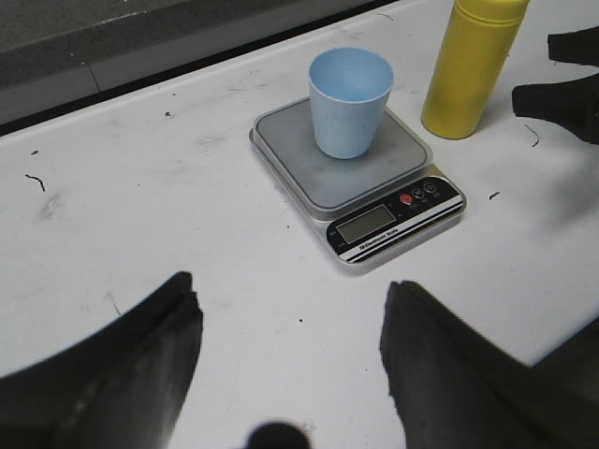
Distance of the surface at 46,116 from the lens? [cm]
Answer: It's 54.0 cm away.
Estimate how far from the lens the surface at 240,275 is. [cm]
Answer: 41.4 cm or so.
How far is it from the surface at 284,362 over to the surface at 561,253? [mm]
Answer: roughly 275 mm
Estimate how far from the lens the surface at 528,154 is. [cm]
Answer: Depth: 50.9 cm.
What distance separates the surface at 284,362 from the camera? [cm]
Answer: Somewhere near 36.7 cm.
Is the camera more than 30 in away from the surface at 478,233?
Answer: no
